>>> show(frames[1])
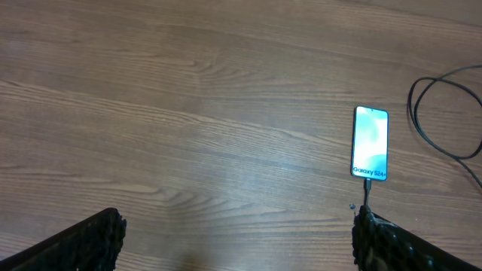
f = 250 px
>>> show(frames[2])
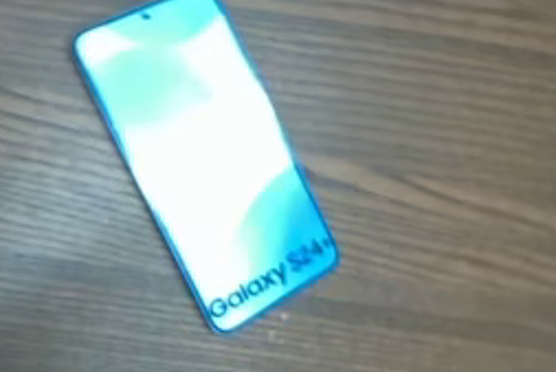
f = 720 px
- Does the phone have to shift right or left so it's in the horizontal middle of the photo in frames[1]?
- Left
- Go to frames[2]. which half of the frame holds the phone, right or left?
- Left
